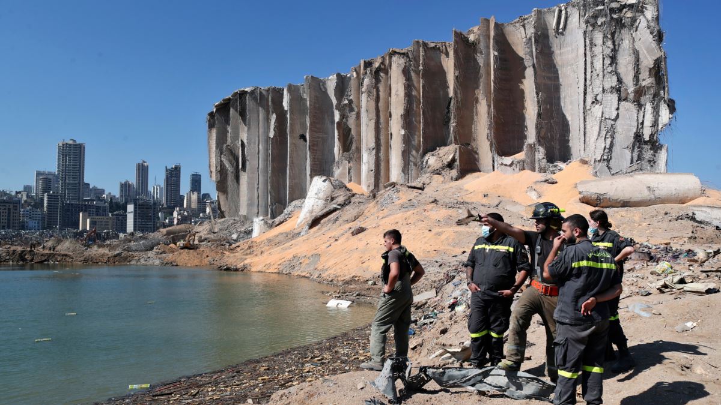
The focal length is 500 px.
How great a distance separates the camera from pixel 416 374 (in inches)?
172

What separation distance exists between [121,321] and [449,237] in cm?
1011

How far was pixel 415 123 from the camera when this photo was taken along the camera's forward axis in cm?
3200

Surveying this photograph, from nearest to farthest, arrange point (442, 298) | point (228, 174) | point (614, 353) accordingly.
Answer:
point (614, 353) < point (442, 298) < point (228, 174)

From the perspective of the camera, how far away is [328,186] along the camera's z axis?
31594 millimetres

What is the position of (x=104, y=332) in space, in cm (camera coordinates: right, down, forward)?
(-495, 251, 974)

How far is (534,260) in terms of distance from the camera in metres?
4.62

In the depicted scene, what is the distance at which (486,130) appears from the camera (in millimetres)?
28531

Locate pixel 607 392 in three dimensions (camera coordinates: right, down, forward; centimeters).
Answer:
(199, 153, 406)

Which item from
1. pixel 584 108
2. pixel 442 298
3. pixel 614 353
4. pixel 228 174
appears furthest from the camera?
pixel 228 174

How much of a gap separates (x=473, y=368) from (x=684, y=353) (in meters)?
1.90

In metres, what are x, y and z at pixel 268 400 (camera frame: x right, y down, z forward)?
(-0.92, 2.00, 5.08)

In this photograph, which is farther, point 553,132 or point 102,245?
point 102,245

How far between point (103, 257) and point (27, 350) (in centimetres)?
2741

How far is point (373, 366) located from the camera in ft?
16.3

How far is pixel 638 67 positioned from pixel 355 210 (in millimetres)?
14971

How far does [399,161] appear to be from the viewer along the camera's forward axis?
32438 millimetres

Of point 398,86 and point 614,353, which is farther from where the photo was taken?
point 398,86

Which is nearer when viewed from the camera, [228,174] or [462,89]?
[462,89]

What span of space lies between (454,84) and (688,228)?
16.8 m

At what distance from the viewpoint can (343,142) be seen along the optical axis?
40156 millimetres

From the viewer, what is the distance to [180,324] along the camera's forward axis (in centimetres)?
1037

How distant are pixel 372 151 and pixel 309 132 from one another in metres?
8.68
